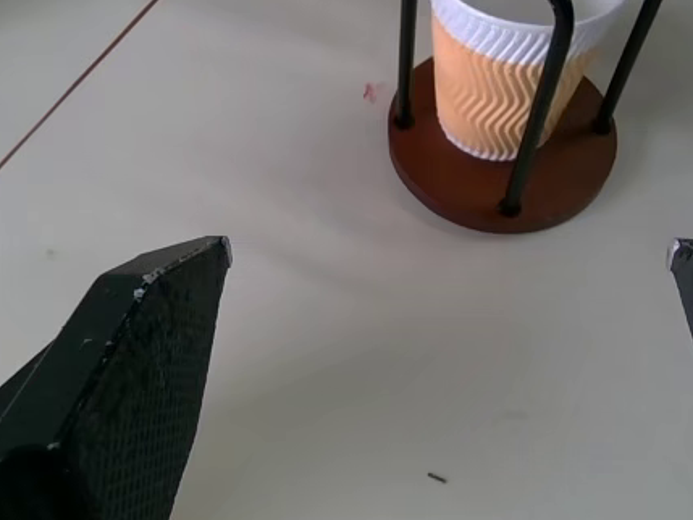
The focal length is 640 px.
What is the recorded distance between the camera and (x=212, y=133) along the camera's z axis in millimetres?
296

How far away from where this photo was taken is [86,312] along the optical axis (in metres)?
0.07

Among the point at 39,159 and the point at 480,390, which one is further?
the point at 39,159

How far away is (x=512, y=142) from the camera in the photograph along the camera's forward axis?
253 mm

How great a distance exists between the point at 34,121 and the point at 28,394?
0.28m

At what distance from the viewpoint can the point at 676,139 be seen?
278 mm

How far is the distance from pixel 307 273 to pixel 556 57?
0.13m

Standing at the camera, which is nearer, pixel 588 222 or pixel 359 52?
pixel 588 222

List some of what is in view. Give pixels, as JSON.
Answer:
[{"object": "wire cup holder", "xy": [506, 152]}]

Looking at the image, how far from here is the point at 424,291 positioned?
255mm

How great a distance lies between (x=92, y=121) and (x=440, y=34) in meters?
0.17

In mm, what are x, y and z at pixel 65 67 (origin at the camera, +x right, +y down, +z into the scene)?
(-140, -97, 320)

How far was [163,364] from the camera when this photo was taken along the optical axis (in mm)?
79

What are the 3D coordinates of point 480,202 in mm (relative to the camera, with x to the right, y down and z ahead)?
(56, -24, 262)

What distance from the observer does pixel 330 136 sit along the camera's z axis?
0.29 m

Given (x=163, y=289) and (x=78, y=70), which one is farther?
(x=78, y=70)

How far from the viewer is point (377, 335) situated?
0.25m

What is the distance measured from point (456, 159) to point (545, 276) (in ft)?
0.21
